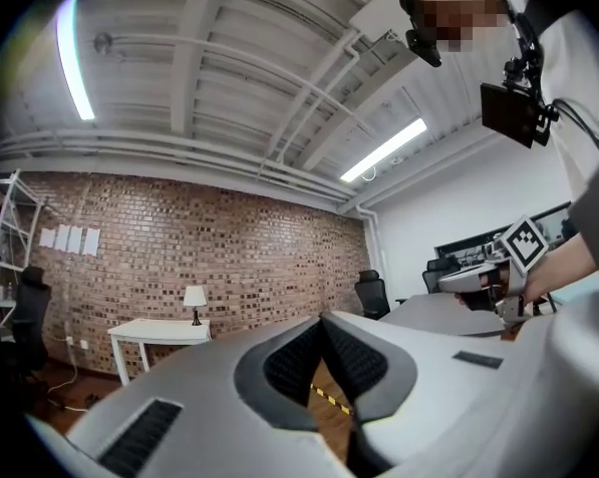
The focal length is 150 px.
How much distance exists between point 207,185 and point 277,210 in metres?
1.00

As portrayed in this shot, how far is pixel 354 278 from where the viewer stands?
2614 mm

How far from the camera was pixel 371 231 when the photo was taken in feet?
8.99

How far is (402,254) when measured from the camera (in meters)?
2.33

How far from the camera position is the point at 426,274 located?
5.523 feet

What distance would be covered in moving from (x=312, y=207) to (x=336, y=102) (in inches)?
65.83

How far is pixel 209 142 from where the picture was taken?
1.68 meters

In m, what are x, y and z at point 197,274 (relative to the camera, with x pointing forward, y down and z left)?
(1.460, 0.371, 1.105)

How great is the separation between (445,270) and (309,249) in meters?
2.00

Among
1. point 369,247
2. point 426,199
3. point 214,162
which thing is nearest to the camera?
point 214,162

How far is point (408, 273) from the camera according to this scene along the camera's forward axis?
2207 millimetres

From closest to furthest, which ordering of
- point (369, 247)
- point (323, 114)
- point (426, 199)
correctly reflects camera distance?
point (323, 114)
point (426, 199)
point (369, 247)

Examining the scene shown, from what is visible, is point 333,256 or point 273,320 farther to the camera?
point 333,256

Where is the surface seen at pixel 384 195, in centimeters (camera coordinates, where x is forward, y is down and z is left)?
(220.3, -72.1, -139.0)

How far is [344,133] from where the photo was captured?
143.9 cm

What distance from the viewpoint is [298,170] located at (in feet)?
6.26

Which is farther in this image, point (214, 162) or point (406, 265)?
point (406, 265)

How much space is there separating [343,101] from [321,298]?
2.55m

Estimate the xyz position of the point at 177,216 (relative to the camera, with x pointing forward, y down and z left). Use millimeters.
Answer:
(1482, -250, 1394)

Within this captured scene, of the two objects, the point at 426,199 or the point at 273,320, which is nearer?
the point at 273,320

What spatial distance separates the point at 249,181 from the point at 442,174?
309.6cm

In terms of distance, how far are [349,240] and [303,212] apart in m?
1.08

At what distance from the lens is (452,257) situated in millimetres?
1542
